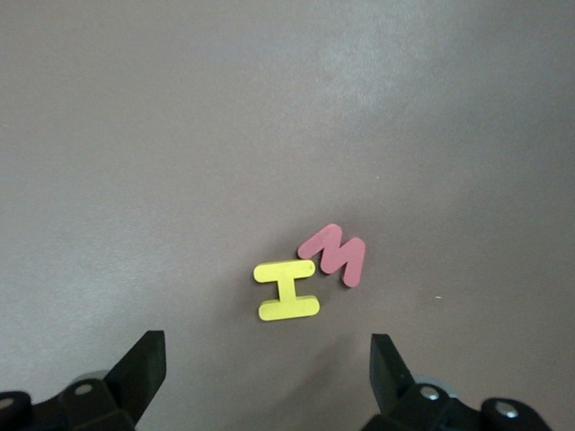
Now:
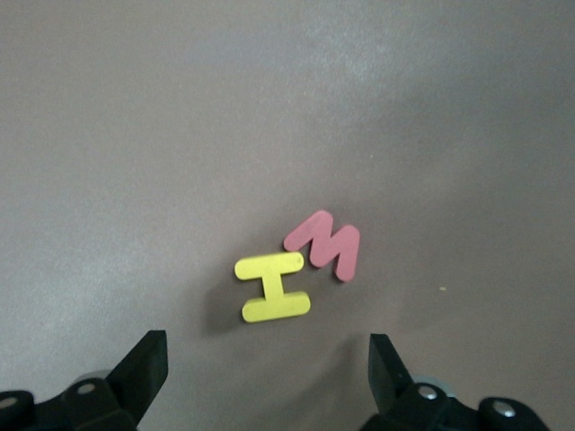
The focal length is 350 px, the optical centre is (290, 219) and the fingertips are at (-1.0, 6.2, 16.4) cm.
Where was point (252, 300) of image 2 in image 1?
[267, 301]
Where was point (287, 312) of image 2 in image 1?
[298, 313]
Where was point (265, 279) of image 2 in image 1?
[280, 283]
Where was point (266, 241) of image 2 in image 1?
[282, 249]
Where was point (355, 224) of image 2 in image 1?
[361, 237]
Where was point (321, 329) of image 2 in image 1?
[328, 329]
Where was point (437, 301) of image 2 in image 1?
[432, 308]
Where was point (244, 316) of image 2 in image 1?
[260, 315]
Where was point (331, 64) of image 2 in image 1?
[345, 95]
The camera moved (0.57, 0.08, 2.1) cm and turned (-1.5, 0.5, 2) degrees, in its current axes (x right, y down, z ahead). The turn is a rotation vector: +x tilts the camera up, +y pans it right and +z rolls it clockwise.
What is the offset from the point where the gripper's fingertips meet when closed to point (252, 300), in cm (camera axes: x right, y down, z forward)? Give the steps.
In image 1: (267, 301)
Lens distortion: small
Without the rotation = (267, 301) rotated by (1.5, -0.5, -2) degrees = (267, 292)
Shift in x = 267 - 252 = 15 px
Pixels from centre = 267 - 290 = -23 px
Depth = (focal length * move right - pixels from centre * move ahead) / shift = (350 * 0.57 - (-23) * 2.1) / 15 = (199.5 - (-48.3)) / 15 = 247.8 / 15 = 16.5 cm
Right of the camera = (x - centre x) * depth / focal length = (252 - 290) * 16.5 / 350 = -1.8 cm
Down from the camera = (y - centre y) * depth / focal length = (300 - 219) * 16.5 / 350 = 3.8 cm
From the fingertips = (right, down, depth) - fingertips = (-1.8, 3.8, 16.5) - (-1.0, 6.2, 16.4) = (-0.8, -2.4, 0.1) cm
Would closing now pinch that exact spot? no
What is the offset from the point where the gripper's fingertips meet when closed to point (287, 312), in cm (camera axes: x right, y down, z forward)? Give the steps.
In image 1: (298, 313)
Lens distortion: small
Without the rotation = (298, 313) rotated by (1.5, -0.5, -2) degrees = (298, 303)
Shift in x = 298 - 287 = 11 px
Pixels from centre = 298 - 290 = 8 px
Depth = (focal length * move right - pixels from centre * move ahead) / shift = (350 * 0.57 - 8 * 2.1) / 11 = (199.5 - 16.8) / 11 = 182.7 / 11 = 16.6 cm
Right of the camera = (x - centre x) * depth / focal length = (287 - 290) * 16.6 / 350 = -0.1 cm
Down from the camera = (y - centre y) * depth / focal length = (312 - 219) * 16.6 / 350 = 4.4 cm
From the fingertips = (right, down, depth) - fingertips = (-0.1, 4.4, 16.6) - (-1.0, 6.2, 16.4) = (0.9, -1.8, 0.2) cm
Would closing now pinch that exact spot? maybe
